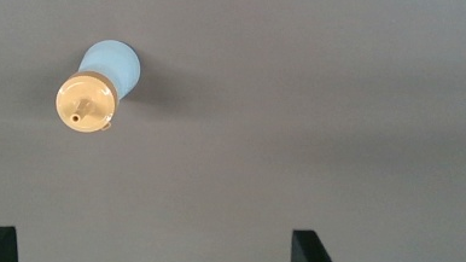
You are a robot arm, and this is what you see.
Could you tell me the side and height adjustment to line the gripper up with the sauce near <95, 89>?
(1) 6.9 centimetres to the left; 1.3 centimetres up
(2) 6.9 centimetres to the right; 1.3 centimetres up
(1) 6.9 centimetres to the left; 1.3 centimetres up

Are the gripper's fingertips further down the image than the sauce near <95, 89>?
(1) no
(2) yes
(2) yes

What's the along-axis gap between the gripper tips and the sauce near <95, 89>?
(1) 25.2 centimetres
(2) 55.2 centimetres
(1) 25.2 centimetres

